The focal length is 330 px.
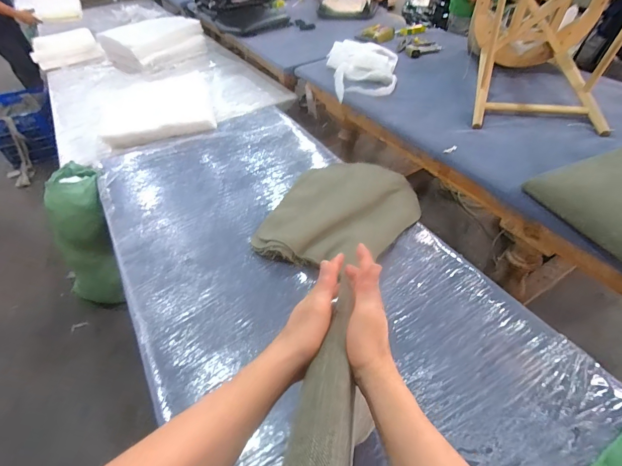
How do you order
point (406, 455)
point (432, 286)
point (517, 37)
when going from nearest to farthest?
point (406, 455) < point (432, 286) < point (517, 37)

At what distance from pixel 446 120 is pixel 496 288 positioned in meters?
0.697

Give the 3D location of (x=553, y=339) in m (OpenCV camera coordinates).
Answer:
(0.583, 0.255, 0.804)

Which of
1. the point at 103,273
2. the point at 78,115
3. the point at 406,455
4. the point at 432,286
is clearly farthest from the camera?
the point at 78,115

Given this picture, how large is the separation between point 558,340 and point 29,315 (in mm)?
2196

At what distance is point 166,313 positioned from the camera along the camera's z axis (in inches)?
36.35

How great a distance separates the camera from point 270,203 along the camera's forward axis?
1210mm

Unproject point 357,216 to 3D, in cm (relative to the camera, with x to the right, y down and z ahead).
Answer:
(14.6, -5.1, 104.9)

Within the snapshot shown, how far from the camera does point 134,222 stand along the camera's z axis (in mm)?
1182

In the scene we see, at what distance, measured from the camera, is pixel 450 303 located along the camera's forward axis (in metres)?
0.888

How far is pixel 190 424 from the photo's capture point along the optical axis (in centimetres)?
32.2

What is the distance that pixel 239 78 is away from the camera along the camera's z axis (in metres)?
2.068

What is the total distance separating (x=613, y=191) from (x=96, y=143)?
196.4cm

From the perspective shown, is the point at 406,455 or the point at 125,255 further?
the point at 125,255

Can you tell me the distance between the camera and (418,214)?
1121 millimetres

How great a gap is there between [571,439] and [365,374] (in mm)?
591

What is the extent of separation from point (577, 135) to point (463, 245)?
33.23 inches

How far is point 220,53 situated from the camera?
241.7 cm

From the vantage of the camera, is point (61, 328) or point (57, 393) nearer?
point (57, 393)

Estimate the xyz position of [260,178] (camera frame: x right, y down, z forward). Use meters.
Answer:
(-0.201, -0.219, 1.333)

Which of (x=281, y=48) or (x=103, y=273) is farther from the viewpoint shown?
(x=281, y=48)

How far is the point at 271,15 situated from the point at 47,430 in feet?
8.792

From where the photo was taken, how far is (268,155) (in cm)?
144.0
